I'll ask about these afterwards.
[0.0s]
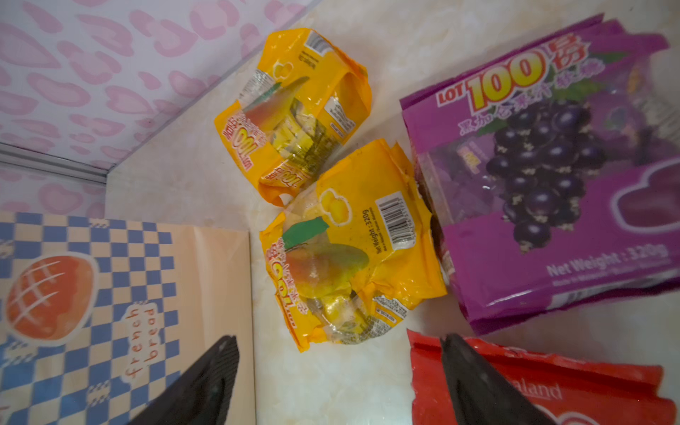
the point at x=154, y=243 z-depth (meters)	0.217
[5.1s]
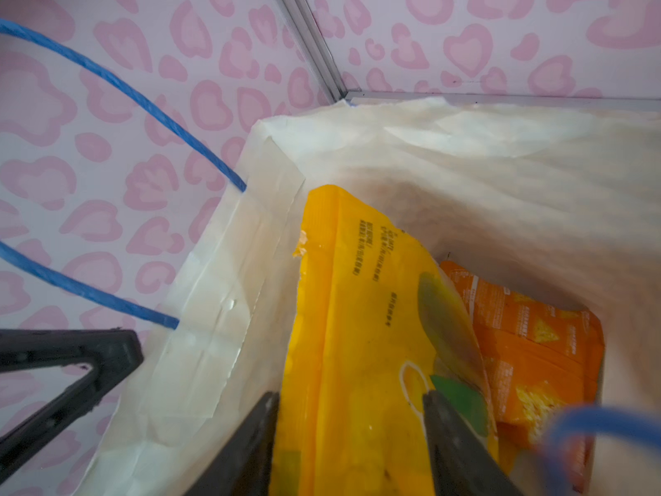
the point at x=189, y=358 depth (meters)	0.151
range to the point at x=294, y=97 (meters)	0.578
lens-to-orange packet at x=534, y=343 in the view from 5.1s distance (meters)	0.205
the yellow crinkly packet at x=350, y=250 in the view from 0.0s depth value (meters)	0.189
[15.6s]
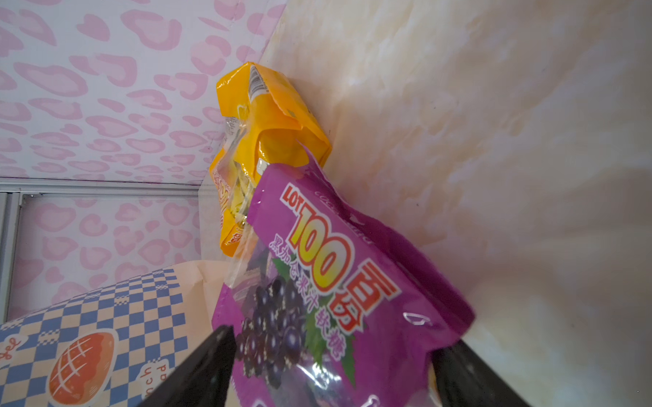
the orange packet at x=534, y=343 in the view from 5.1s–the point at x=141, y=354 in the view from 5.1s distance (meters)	0.256
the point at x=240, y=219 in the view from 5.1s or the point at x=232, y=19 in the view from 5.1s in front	point at x=240, y=219 in the view from 5.1s
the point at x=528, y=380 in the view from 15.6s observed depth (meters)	0.101
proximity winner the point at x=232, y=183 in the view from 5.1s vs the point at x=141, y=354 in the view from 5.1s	point at x=141, y=354 in the view from 5.1s
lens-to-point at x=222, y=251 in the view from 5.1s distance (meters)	0.162
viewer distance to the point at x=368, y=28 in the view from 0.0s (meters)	0.285
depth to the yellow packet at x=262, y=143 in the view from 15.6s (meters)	0.180
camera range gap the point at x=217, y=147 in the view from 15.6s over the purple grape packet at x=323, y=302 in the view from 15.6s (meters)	0.510
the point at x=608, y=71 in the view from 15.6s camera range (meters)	0.082
